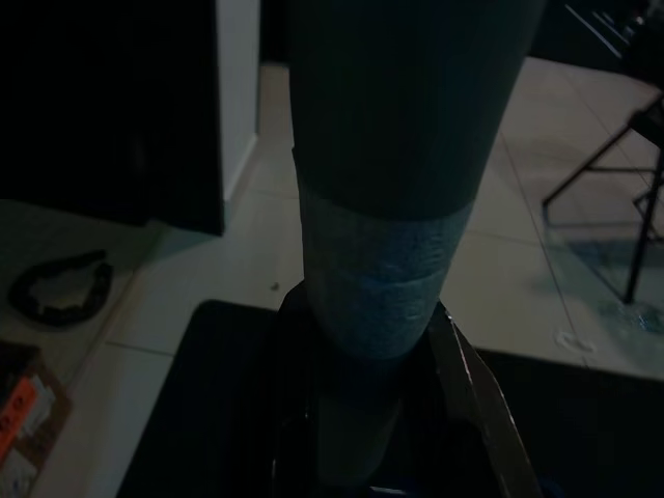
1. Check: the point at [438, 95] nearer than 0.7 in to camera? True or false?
false
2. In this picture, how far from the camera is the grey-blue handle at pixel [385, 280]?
2.2 in
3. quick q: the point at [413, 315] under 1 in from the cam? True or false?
false
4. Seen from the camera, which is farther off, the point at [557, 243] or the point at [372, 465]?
the point at [557, 243]
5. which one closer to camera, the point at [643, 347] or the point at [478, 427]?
the point at [478, 427]
